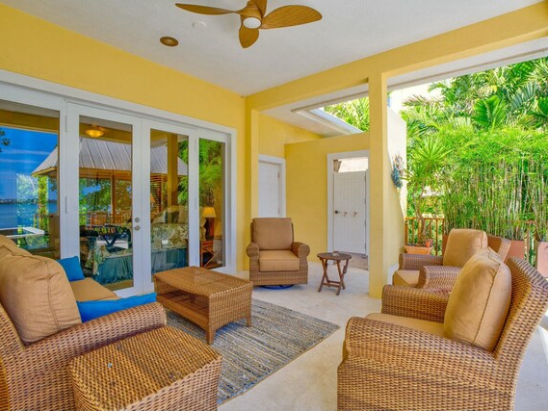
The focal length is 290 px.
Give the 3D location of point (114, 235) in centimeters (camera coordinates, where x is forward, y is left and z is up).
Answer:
(361, 195, -36)

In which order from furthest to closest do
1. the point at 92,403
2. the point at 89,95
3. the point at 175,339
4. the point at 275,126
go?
the point at 275,126, the point at 89,95, the point at 175,339, the point at 92,403

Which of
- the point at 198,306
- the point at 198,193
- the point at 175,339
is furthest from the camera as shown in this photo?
the point at 198,193

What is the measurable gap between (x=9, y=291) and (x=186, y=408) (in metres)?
0.95

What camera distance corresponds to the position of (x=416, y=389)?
1380 millimetres

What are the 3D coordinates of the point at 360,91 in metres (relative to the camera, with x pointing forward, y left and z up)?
(4.60, -1.36, 1.78)

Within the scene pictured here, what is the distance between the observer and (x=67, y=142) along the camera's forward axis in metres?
3.19

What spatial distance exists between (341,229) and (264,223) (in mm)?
2256

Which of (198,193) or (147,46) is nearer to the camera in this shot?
(147,46)

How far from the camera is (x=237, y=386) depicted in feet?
6.26

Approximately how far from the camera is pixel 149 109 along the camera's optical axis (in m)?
3.80

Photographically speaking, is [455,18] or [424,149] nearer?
[455,18]

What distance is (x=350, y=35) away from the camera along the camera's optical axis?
3.20 meters

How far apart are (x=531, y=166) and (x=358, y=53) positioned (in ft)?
9.02

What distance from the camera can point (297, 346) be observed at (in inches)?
95.2

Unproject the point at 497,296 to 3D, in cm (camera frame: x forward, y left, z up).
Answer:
(130, -99, -41)

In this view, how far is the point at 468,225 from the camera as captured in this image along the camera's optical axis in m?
4.28

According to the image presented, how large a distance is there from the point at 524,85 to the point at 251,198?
6.72 metres

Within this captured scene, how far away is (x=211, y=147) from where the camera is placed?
470cm

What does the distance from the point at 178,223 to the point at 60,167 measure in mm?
1577

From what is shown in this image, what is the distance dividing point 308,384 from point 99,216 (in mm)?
2942

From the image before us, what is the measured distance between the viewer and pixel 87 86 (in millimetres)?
3268

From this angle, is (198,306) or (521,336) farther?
(198,306)
